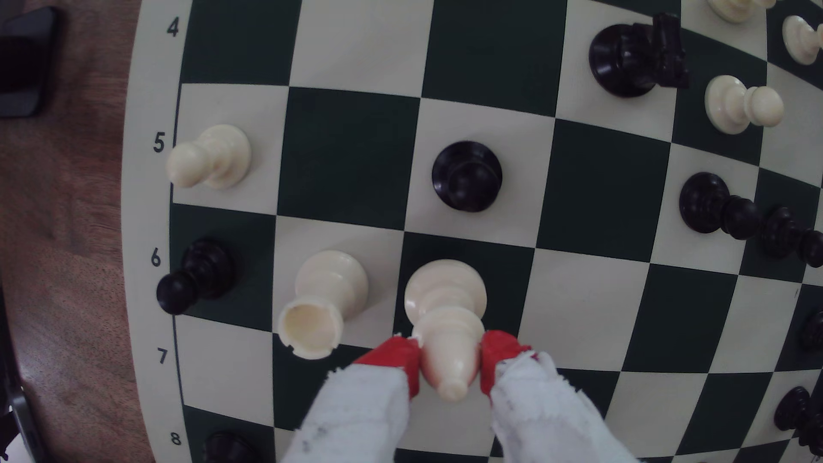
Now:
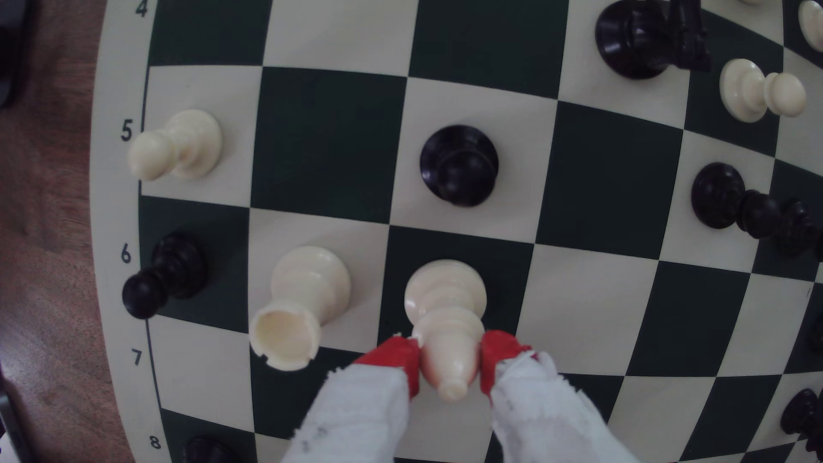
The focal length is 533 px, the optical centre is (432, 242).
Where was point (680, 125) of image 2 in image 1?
[668, 138]
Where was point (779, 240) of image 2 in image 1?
[764, 243]
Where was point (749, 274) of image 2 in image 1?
[736, 276]
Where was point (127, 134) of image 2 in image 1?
[160, 146]
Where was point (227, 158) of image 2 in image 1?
[255, 169]
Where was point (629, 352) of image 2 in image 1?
[624, 349]
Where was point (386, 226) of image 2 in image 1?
[401, 233]
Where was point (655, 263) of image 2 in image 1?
[646, 265]
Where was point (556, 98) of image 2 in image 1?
[553, 116]
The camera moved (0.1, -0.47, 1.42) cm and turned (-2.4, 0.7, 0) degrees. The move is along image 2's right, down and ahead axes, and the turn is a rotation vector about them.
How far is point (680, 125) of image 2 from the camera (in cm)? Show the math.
Same point in image 1: (668, 138)
Lens distortion: too large to triangulate
Depth ≈ 12.4 cm
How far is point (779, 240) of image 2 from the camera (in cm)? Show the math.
Same point in image 1: (764, 243)
Lens distortion: too large to triangulate
Depth ≈ 13.1 cm
